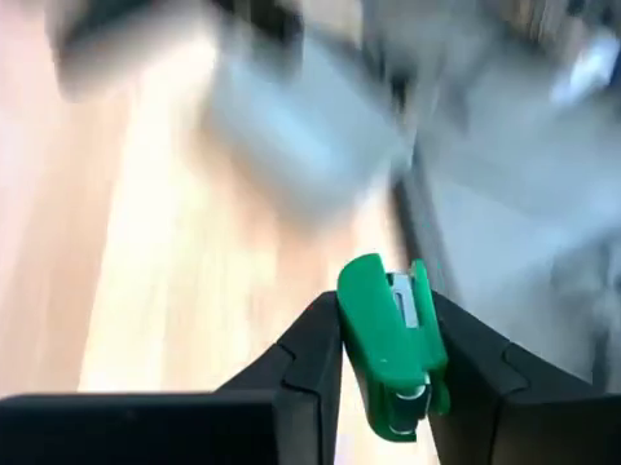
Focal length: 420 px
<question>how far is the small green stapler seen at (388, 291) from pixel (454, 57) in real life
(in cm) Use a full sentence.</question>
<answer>The distance separating pixel (454, 57) and the small green stapler seen at (388, 291) is roughly 376.7 cm.</answer>
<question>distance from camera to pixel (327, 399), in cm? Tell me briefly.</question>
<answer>The image puts pixel (327, 399) at a depth of 6.6 cm.</answer>
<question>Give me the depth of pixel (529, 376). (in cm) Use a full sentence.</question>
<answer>From where the picture was taken, pixel (529, 376) is about 6.1 cm away.</answer>
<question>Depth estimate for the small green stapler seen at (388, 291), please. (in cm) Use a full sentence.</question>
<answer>The small green stapler seen at (388, 291) appears at a camera distance of 10.0 cm.</answer>
